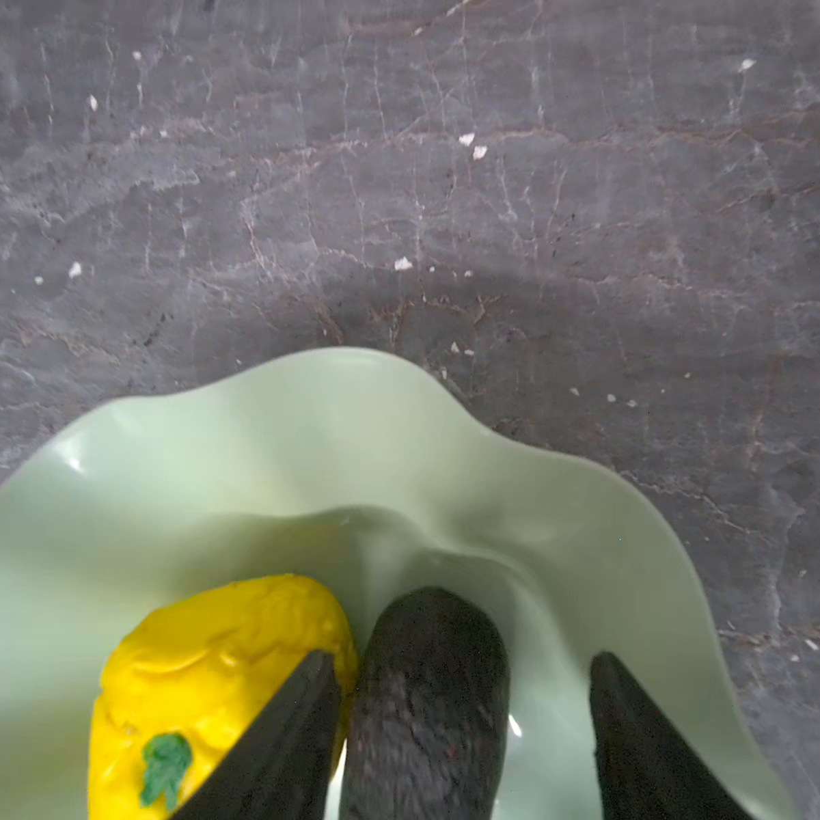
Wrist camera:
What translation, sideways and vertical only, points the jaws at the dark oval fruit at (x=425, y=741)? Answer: Shift 0.009 metres left and 0.020 metres down.
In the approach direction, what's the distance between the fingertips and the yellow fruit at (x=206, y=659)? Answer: About 0.011 metres.
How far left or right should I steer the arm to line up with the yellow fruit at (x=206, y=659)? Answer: About 0.061 metres left, I think.
